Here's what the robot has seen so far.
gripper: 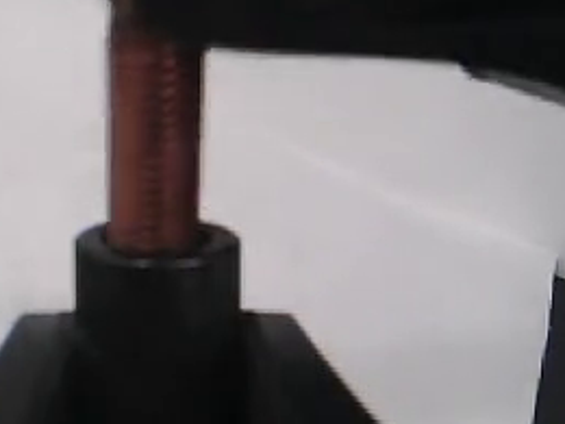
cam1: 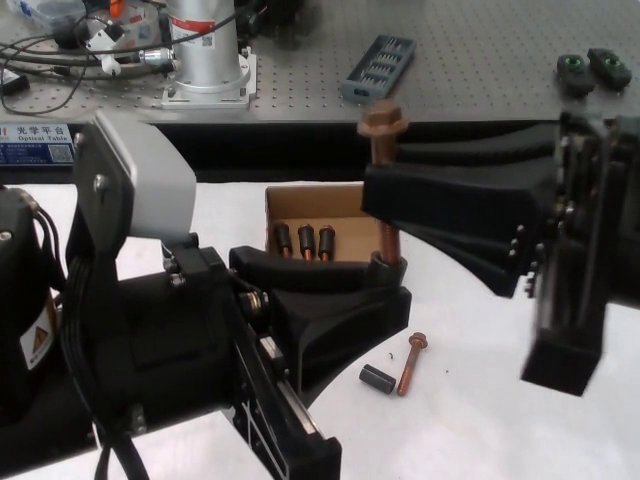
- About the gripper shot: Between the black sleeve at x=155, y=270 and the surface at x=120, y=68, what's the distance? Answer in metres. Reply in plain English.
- Measured in 3D, the distance from the black sleeve at x=155, y=270 to the surface at x=120, y=68 is 0.020 m.
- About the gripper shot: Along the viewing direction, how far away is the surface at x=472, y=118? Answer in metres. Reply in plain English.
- The picture puts the surface at x=472, y=118 at a depth of 0.732 m.
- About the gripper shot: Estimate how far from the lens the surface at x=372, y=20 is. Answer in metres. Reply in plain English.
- The picture puts the surface at x=372, y=20 at a depth of 0.102 m.
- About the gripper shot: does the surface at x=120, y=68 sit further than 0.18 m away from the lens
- no
